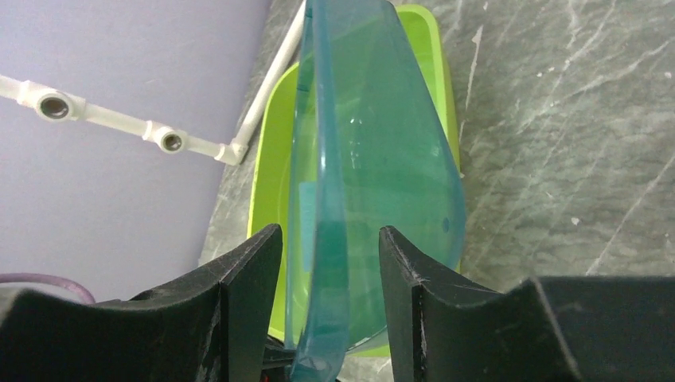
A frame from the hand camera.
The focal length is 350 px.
How far is point 187,354 from me, looking through this camera, in centimetres? No need to be exact.
=> 6 centimeters
What's the camera's distance to point 479,255, in centimetres? No need to be exact.
=> 33 centimeters
What depth does the camera see point 524,200 at, in centimetres? No need to be exact.
=> 31 centimeters
Is point 621,146 nearer the camera than point 501,158, or is it the reverse?
=> point 621,146
How long would a straight line from point 256,342 to point 187,354 be, in centimetres? No need to be exact.
=> 5 centimeters
How far does the camera sit from point 256,342, in centimetres? No need to be exact.
=> 11 centimeters
I want to know how far point 158,104 is from the camera. Give it in centimetres. No need to be exact.
=> 63 centimeters
